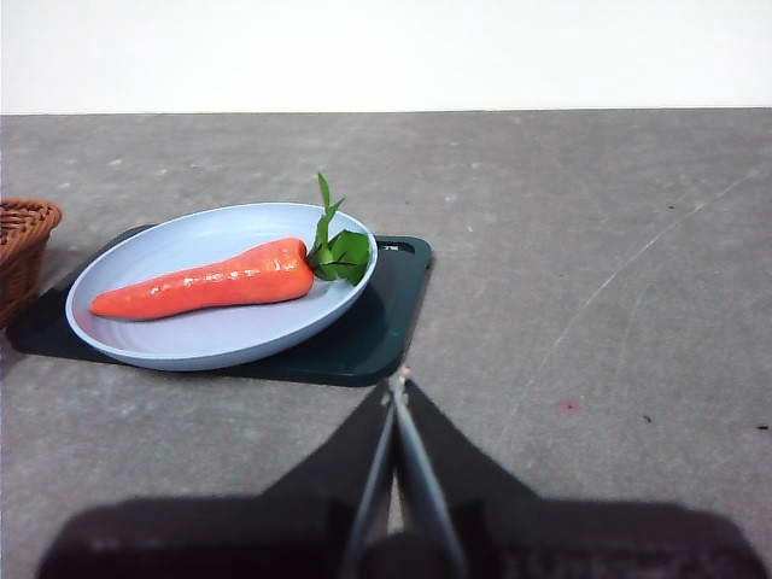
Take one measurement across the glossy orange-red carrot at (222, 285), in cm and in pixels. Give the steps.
True size ≈ 12.5 cm
Edges: (112, 316), (306, 263)
Size in pixels = √((306 - 112)² + (316 - 263)²) = 201 px
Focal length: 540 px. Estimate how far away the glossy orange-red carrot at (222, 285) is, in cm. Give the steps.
Depth = focal length × true size / size in pixels = 540 × 12.5 / 201 = 33.6 cm
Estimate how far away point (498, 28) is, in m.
0.67
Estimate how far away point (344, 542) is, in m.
0.07
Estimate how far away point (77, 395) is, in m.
0.32
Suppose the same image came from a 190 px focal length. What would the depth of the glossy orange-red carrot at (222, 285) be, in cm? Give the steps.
Depth = focal length × true size / size in pixels = 190 × 12.5 / 201 = 11.8 cm
